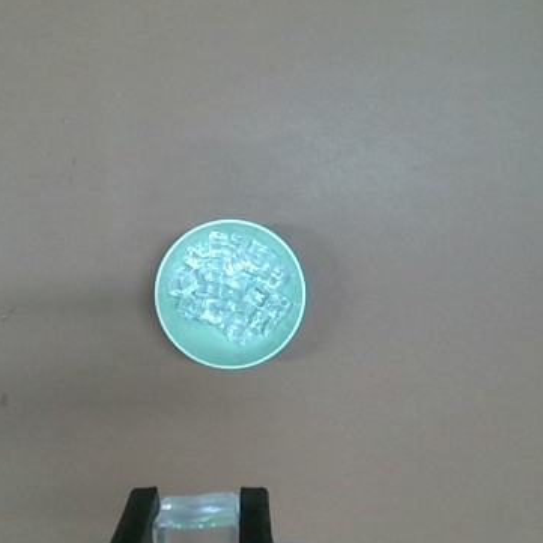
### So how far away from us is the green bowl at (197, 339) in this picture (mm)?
Maybe 550 millimetres.

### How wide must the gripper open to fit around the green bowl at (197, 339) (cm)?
It's about 13.5 centimetres across.

